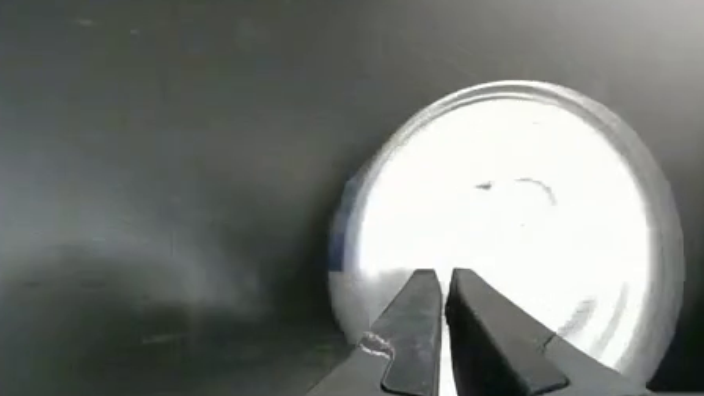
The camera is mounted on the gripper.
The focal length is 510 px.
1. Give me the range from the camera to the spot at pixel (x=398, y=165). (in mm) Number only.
119
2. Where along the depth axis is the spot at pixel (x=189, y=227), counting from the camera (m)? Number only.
0.14
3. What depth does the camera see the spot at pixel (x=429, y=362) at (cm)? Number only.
7
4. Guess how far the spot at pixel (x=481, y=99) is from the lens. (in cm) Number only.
12
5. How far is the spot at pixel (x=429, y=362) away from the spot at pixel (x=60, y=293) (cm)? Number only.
10
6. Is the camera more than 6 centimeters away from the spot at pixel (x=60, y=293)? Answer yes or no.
yes
